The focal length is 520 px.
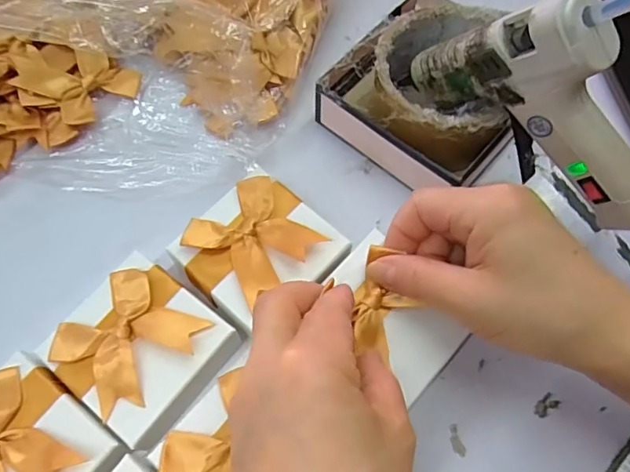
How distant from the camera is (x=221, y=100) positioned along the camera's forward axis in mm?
327

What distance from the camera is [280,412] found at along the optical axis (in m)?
0.169

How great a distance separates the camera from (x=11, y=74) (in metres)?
0.309

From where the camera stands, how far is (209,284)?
26.4cm

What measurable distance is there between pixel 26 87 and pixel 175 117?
9.0 centimetres

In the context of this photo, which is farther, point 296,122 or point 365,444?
point 296,122

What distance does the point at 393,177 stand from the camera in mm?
310

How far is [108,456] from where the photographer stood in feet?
0.743

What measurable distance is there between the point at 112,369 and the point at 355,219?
6.05 inches

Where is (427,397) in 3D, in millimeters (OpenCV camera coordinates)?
(57, 81, 262)

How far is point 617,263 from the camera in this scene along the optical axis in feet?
0.966

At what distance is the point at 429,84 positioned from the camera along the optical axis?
29.0 cm

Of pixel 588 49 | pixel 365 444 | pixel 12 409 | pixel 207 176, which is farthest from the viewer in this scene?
pixel 207 176

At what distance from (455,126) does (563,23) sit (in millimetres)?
71

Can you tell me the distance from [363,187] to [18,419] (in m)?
0.214

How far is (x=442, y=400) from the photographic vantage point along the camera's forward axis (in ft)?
0.857

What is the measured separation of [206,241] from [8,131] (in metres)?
0.150

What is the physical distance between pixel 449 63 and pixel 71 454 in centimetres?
25.9

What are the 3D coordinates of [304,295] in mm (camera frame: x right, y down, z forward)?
(-5, 26, 226)

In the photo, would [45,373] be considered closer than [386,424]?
No

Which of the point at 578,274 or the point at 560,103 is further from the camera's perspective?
the point at 560,103

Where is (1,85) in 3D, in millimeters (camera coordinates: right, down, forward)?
(-188, -91, 306)

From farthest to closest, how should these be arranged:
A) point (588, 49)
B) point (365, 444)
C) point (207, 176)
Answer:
point (207, 176) > point (588, 49) > point (365, 444)
